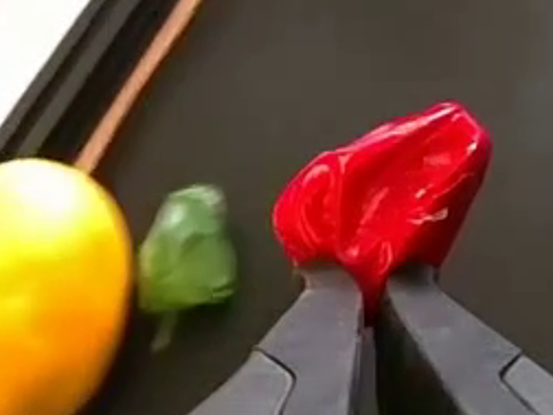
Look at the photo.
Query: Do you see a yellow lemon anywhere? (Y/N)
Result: Y.
